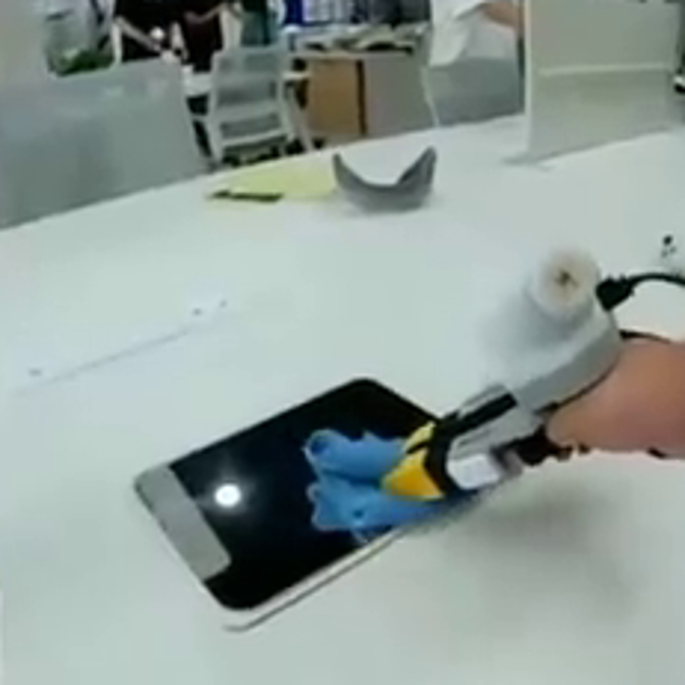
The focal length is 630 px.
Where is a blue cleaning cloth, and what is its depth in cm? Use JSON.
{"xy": [345, 496], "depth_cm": 41.5}
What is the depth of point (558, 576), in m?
0.35
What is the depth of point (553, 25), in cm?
119.2
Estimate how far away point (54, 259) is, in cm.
91.3
